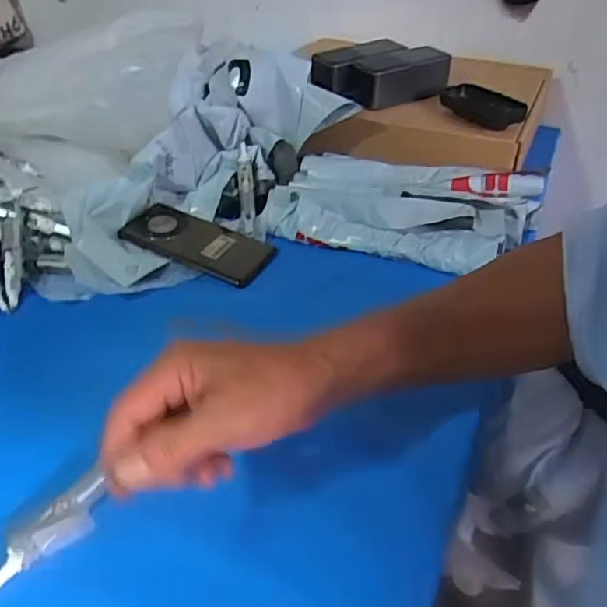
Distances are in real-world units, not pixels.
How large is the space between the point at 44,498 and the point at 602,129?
79.8 cm

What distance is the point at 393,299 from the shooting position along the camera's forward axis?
61.4cm

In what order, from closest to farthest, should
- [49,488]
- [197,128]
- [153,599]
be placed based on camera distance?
[153,599] < [49,488] < [197,128]

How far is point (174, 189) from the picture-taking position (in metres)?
0.699

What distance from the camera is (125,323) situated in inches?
22.70

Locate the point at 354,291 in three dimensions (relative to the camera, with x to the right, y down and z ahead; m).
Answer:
(0.053, -0.013, 0.620)

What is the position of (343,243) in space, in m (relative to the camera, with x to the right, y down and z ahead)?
(0.043, -0.065, 0.641)

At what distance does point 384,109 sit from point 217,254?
28.5 cm

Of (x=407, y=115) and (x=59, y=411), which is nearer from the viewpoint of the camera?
(x=59, y=411)

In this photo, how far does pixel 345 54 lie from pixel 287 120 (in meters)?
0.144

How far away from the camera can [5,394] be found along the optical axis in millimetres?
514

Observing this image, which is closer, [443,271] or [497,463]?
[443,271]

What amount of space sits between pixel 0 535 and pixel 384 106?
0.620 m

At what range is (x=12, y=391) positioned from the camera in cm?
51.9

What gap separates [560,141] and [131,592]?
2.578 ft

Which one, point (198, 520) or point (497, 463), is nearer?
point (198, 520)

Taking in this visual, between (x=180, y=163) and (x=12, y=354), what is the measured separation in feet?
0.917

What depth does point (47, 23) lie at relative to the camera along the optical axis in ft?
3.708

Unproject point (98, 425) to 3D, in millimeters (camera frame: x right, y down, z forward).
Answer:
(-168, 100, 484)

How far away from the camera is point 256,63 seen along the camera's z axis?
2.282 feet

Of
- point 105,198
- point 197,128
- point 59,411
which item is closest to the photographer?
point 59,411

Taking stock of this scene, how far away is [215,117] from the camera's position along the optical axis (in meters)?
0.715

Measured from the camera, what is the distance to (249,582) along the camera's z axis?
14.66 inches
